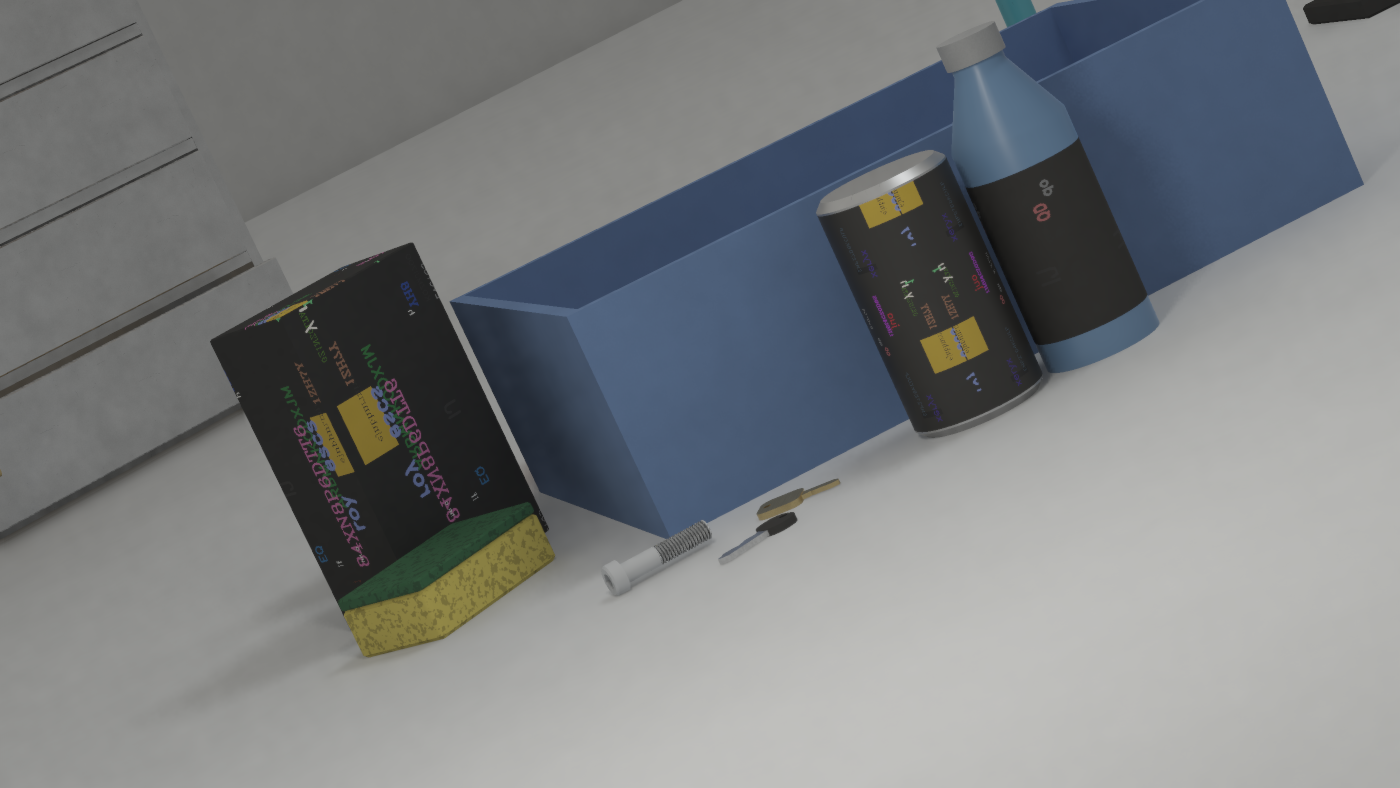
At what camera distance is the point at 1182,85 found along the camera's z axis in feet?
5.568

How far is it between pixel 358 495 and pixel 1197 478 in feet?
1.814

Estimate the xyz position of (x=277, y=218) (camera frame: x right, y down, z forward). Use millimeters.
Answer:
(-652, -271, 5267)

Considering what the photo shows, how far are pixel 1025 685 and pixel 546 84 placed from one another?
172.66 inches

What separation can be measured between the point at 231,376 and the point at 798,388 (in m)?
0.306

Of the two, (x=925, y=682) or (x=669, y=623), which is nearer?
(x=925, y=682)

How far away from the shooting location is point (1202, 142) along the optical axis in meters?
1.701

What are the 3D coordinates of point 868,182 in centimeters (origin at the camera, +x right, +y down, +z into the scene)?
(7.8, -9.8, 158.6)

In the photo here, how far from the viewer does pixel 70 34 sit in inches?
115.65

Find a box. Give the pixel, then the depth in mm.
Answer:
(370,415), 1740 mm

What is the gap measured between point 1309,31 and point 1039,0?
3.298ft

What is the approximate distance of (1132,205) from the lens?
169.3 cm

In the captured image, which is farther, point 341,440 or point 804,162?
point 804,162

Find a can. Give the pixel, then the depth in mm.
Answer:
(930, 294), 1570 mm

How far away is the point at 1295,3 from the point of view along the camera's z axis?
248.0 centimetres

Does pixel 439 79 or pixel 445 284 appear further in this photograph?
pixel 439 79

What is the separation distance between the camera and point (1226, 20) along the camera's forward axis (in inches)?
66.98

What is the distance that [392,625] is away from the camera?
1.674 m

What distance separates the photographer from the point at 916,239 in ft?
5.137
